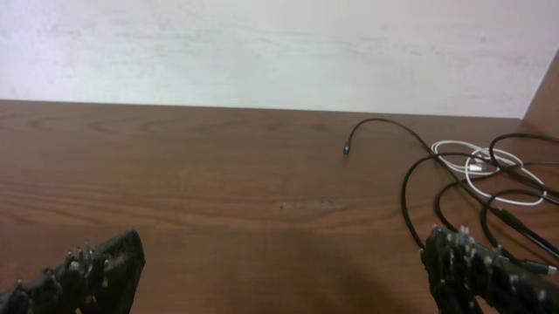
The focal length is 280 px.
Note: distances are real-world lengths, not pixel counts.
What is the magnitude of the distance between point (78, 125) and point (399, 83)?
2.099ft

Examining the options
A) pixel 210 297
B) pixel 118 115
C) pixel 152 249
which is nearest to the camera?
pixel 210 297

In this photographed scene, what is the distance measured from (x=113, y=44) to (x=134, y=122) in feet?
0.54

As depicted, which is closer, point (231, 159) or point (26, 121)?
point (231, 159)

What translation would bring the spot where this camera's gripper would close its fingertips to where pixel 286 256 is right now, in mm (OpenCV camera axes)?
(10, 71, 201)

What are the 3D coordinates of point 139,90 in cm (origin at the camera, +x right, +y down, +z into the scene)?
(-29.3, -14.0, 60.0)

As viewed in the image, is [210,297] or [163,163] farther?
[163,163]

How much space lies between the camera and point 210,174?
414mm

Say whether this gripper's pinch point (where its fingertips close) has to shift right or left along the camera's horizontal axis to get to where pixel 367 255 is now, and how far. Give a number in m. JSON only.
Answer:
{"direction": "right", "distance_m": 0.096}

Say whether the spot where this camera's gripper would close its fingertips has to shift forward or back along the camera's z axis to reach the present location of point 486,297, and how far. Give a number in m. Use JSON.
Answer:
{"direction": "back", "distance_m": 0.031}

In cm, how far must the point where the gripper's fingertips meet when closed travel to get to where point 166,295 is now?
21.0

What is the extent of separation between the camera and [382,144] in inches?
19.96

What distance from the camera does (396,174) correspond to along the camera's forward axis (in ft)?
1.41

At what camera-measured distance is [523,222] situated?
0.35 meters

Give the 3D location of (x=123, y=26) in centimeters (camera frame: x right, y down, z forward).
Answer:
(-29.2, -24.7, 53.6)

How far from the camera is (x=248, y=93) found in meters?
0.60

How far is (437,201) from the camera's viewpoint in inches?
14.82

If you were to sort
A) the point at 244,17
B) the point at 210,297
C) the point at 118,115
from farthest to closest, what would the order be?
the point at 118,115, the point at 244,17, the point at 210,297

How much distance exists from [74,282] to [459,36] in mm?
678

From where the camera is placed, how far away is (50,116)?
1.812 ft

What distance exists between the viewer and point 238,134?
1.691ft

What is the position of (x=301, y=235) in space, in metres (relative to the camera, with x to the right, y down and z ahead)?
(0.028, 0.090, 0.321)

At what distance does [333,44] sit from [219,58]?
8.92 inches

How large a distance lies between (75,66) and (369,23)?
0.59 m

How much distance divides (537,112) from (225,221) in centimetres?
69.0

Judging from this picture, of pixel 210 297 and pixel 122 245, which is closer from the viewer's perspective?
pixel 122 245

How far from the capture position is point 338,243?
0.31 meters
